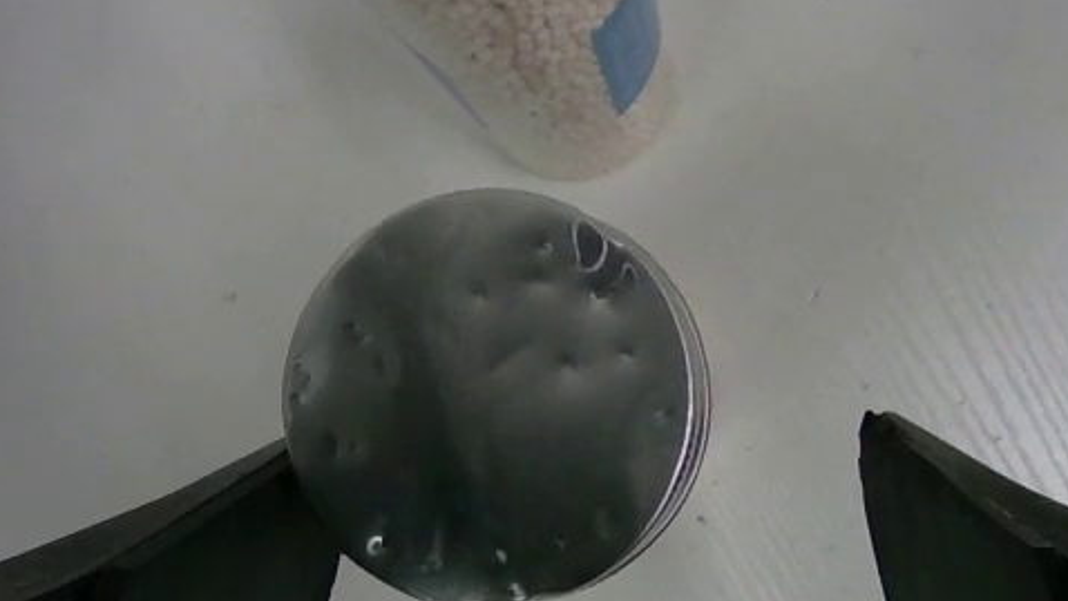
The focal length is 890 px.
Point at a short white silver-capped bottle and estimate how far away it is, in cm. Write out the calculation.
Pixel: (497, 394)
Opposite edges: (444, 195), (544, 596)
Apparent span = √((544 - 444)² + (596 - 195)²) = 413 px
Actual span ≈ 5.5 cm
Depth = focal length · actual span / apparent span = 890 · 5.5 / 413 = 11.9 cm
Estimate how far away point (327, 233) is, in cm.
27.8
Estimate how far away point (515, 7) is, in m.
0.16
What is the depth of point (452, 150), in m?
0.28
